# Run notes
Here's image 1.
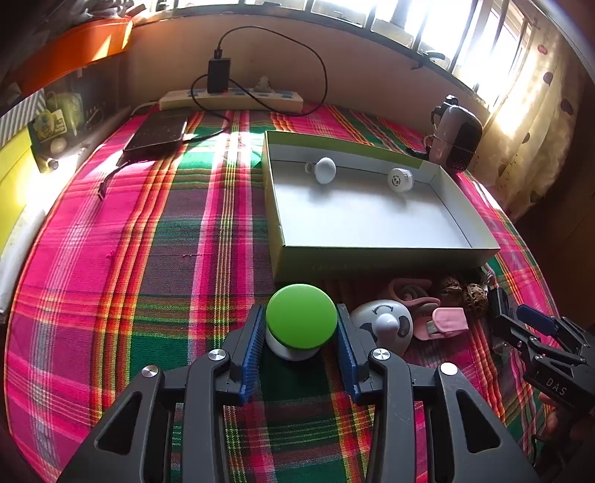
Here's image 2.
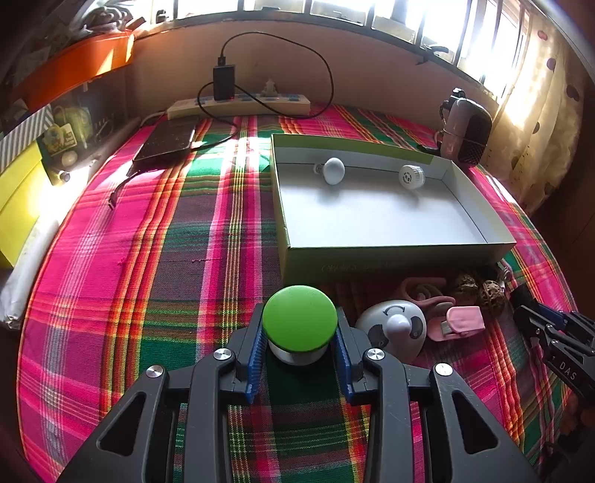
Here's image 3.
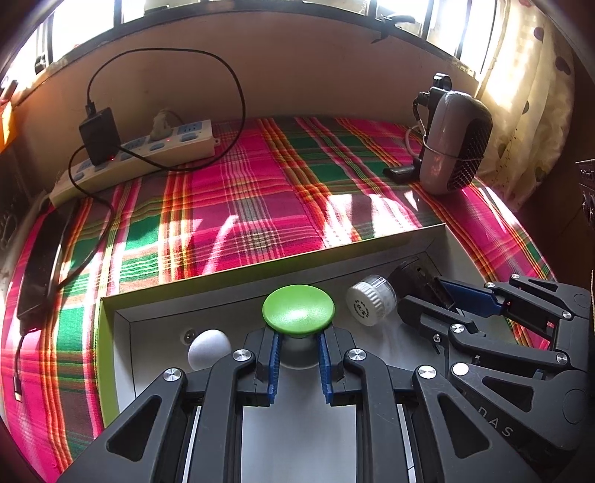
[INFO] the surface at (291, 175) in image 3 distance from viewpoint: 23 cm
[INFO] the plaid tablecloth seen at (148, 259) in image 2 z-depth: 14 cm
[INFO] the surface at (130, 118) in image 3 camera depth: 24 cm
